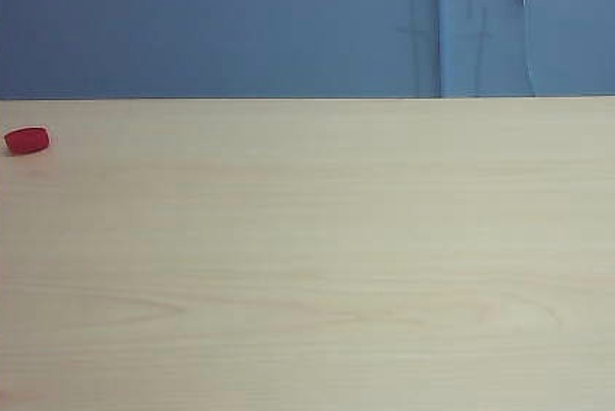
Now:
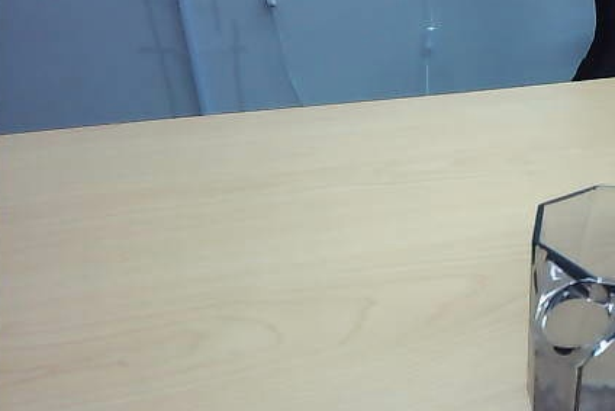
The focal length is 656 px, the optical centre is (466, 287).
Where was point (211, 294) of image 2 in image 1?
[492, 269]
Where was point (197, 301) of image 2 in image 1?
[480, 274]
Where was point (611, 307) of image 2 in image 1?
out of view
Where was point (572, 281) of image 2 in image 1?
out of view
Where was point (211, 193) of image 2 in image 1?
[486, 173]
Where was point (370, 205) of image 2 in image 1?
out of view
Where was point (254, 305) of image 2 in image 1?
[533, 287]
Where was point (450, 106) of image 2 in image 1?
out of view
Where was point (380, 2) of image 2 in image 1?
out of view
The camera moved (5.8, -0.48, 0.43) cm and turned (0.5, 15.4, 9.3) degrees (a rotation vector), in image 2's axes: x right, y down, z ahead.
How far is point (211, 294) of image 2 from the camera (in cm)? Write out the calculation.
In image 1: (492, 269)
Lens distortion: small
With the camera's turn undone = (492, 269) rotated by (-0.5, -15.4, -9.3) degrees = (311, 285)
Parallax in x = 311 - 211 = 100 px
Pixels from centre = 311 - 466 = -155 px
Depth = (focal length * move right - pixels from centre * move ahead) / parallax = (656 * 5.8 - (-155) * 0.43) / 100 = (3804.8 - (-66.65)) / 100 = 3871.45 / 100 = 38.7 cm
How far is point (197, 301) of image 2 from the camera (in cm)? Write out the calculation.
In image 1: (480, 274)
Lens distortion: small
With the camera's turn undone = (480, 274) rotated by (-0.5, -15.4, -9.3) degrees = (299, 292)
Parallax in x = 299 - 197 = 102 px
Pixels from centre = 299 - 466 = -167 px
Depth = (focal length * move right - pixels from centre * move ahead) / parallax = (656 * 5.8 - (-167) * 0.43) / 102 = (3804.8 - (-71.81)) / 102 = 3876.61 / 102 = 38.0 cm
